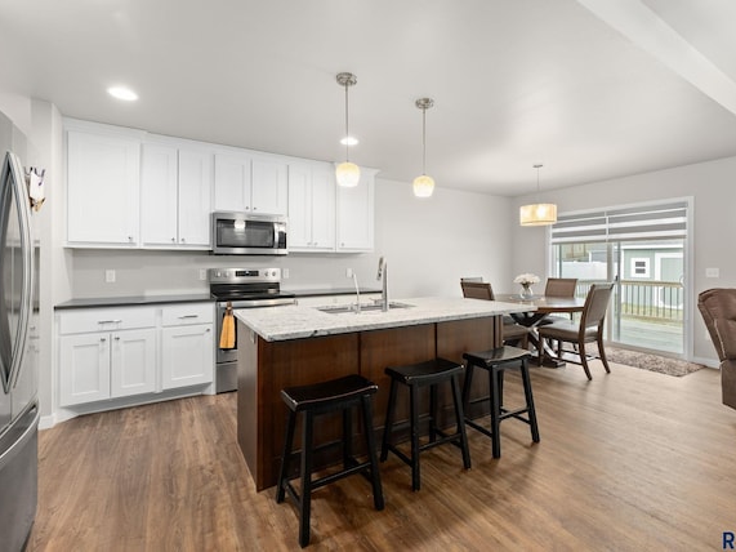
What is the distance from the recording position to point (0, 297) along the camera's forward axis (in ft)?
4.16

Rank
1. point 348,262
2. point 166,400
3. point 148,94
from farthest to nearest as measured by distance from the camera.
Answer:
point 348,262, point 166,400, point 148,94

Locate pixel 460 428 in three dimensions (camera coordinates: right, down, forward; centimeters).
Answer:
(55, 90, 218)

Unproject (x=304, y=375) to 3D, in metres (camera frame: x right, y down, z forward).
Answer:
(-0.35, 0.56, 2.07)

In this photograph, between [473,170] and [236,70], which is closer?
[236,70]

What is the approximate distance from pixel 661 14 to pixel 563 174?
10.2 ft

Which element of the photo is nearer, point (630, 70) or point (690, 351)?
point (630, 70)

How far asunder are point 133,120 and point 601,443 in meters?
4.35

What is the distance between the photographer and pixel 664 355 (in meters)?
4.76

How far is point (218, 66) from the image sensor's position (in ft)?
7.63

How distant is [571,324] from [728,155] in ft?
8.37

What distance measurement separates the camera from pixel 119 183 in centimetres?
326

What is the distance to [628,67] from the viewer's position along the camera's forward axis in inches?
90.5

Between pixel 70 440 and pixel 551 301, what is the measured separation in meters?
4.57

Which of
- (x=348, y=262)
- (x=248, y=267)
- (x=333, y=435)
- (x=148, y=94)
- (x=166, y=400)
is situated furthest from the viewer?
(x=348, y=262)

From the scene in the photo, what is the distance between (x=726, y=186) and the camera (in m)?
4.24

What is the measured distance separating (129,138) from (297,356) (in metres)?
2.72

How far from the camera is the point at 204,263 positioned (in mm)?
3970

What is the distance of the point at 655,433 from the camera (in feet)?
8.58

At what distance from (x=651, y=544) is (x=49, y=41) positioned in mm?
3914

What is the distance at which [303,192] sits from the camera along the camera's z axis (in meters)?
4.24

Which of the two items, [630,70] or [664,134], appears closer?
[630,70]

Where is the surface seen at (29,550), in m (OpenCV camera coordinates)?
(-1.43, 1.16, 1.56)
